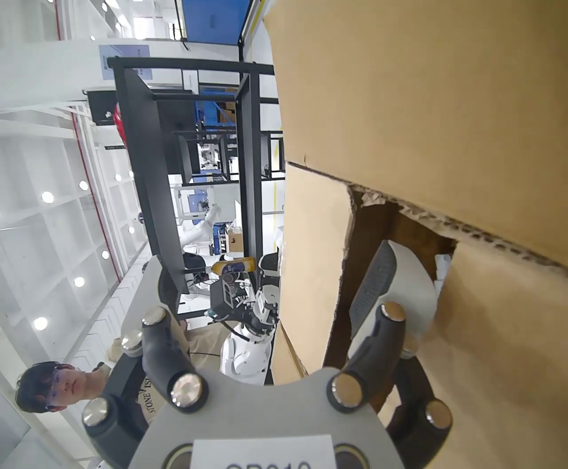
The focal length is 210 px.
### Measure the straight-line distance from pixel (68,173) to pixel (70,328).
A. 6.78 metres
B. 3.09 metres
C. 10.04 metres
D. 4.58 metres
B

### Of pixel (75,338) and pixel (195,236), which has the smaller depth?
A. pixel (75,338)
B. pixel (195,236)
B

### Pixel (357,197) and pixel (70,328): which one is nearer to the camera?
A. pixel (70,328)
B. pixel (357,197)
B

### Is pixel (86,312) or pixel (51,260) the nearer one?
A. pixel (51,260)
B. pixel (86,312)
A

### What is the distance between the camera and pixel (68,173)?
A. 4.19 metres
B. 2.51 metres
A

